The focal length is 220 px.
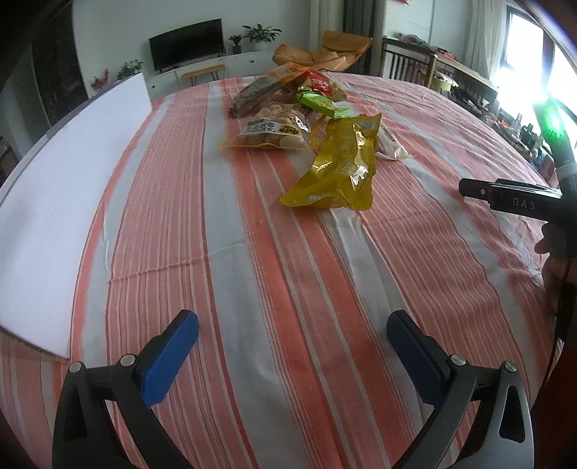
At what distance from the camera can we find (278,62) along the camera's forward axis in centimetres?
137.4

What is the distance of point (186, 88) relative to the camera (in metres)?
1.801

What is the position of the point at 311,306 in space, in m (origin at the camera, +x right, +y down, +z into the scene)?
(0.011, 0.032, 0.117)

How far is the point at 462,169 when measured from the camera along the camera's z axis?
7.99 inches

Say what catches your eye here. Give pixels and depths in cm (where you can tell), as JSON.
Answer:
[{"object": "crinkled glossy yellow bag", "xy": [339, 170], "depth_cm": 14.8}, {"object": "flat white board", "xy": [72, 188]}]

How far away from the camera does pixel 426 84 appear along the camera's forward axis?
4.043ft

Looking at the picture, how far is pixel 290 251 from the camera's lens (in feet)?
0.449

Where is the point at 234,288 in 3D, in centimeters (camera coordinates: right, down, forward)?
(-3.3, 2.3, 12.3)

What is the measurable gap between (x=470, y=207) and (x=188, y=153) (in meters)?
0.301

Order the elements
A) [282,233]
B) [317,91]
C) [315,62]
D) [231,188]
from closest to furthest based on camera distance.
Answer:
1. [282,233]
2. [231,188]
3. [317,91]
4. [315,62]

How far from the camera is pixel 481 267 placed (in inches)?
5.00

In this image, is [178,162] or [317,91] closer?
[178,162]

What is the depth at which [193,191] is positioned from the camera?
0.563ft

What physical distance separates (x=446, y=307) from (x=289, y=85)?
0.968 feet

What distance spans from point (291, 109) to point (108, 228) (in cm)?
22.4

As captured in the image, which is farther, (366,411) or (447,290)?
(447,290)

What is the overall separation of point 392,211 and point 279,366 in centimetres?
13.3

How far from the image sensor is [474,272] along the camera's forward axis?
125 mm
